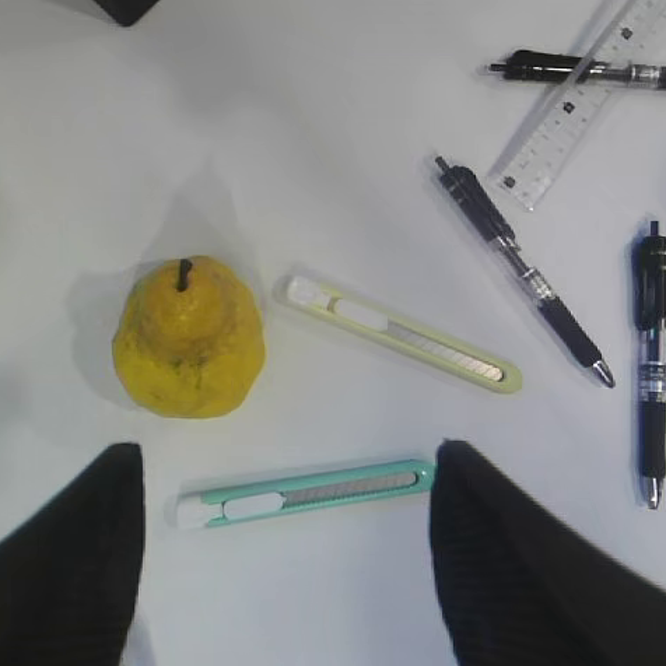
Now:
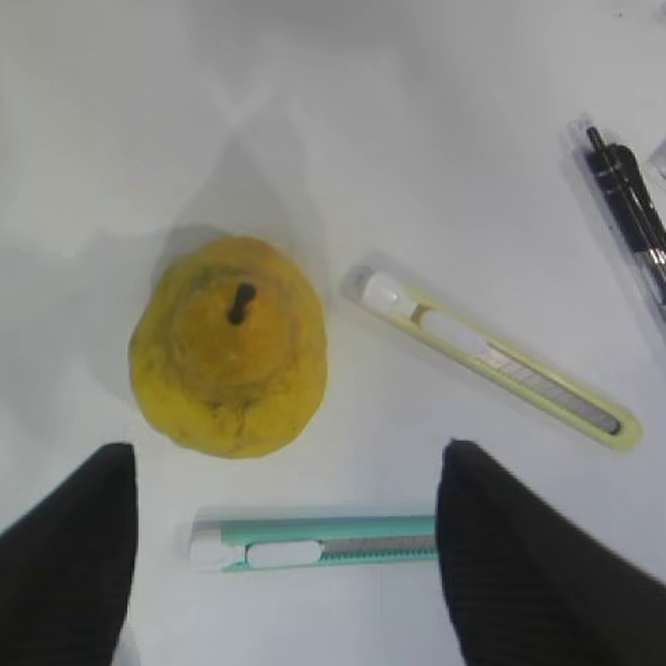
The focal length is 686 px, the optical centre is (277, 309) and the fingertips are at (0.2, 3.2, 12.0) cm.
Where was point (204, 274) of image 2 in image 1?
[160, 272]
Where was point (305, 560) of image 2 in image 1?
[270, 510]
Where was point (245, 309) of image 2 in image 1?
[187, 278]
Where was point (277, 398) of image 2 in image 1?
[224, 356]
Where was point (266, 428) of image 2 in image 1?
[219, 382]
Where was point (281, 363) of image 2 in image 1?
[222, 324]
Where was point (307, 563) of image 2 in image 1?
[272, 512]
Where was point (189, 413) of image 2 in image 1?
[159, 377]
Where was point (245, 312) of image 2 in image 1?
[188, 281]
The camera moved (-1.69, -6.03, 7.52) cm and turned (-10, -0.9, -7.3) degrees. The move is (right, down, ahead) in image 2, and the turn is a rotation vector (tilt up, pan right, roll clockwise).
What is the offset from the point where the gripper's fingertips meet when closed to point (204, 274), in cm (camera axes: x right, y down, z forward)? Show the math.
Match in image 1: (160, 272)
Lens distortion: small
Without the rotation = (160, 272) rotated by (10, 0.9, 7.3) degrees = (182, 136)
Disparity in y = 136 - 274 = -138 px
Pixels from centre = 136 - 309 = -173 px
Depth = (focal length · move down - pixels from centre · move ahead) / disparity = (686 · (-6.03) - (-173) · 7.52) / (-138) = (-4136.58 - (-1300.96)) / (-138) = -2835.62 / (-138) = 20.5 cm
Right of the camera = (x - centre x) · depth / focal length = (204 - 277) · 20.5 / 686 = -2.2 cm
Down from the camera = (y - centre y) · depth / focal length = (274 - 309) · 20.5 / 686 = -1.0 cm
From the fingertips = (right, down, depth) - fingertips = (-2.2, -1.0, 20.5) - (0.2, 3.2, 12.0) = (-2.4, -4.2, 8.5) cm
Between the fingers? no
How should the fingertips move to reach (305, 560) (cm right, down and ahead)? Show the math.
Match in image 1: (270, 510)
Lens distortion: small
Without the rotation = (270, 510) rotated by (10, 0.9, 7.3) degrees = (264, 384)
Disparity in y = 384 - 560 = -176 px
Pixels from centre = 384 - 309 = 75 px
Depth = (focal length · move down - pixels from centre · move ahead) / disparity = (686 · (-6.03) - 75 · 7.52) / (-176) = (-4136.58 - 564) / (-176) = -4700.58 / (-176) = 26.7 cm
Right of the camera = (x - centre x) · depth / focal length = (305 - 277) · 26.7 / 686 = 1.1 cm
Down from the camera = (y - centre y) · depth / focal length = (560 - 309) · 26.7 / 686 = 9.8 cm
From the fingertips = (right, down, depth) - fingertips = (1.1, 9.8, 26.7) - (0.2, 3.2, 12.0) = (0.9, 6.6, 14.7) cm
Between the fingers? no
